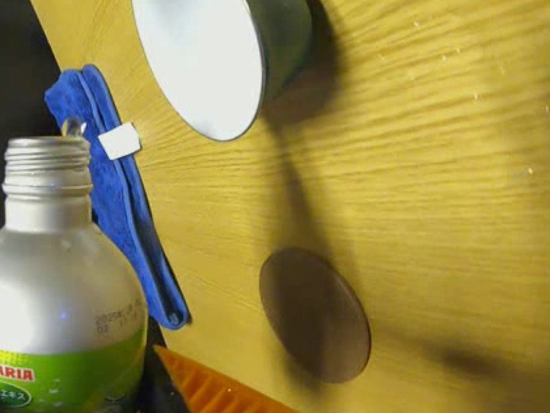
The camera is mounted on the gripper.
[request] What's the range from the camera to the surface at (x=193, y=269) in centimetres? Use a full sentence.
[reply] The range from the camera to the surface at (x=193, y=269) is 38.5cm.
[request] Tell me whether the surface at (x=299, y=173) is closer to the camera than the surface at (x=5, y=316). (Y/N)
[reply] N.
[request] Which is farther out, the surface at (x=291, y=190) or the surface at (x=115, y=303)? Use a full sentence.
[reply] Between the surface at (x=291, y=190) and the surface at (x=115, y=303), the one lying at greater depth is the surface at (x=291, y=190).
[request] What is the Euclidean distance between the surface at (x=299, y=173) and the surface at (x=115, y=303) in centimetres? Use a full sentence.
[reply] A straight line from the surface at (x=299, y=173) to the surface at (x=115, y=303) would be 12.8cm long.
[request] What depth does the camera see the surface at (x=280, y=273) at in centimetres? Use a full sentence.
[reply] Relative to the camera, the surface at (x=280, y=273) sits at a depth of 26.5cm.
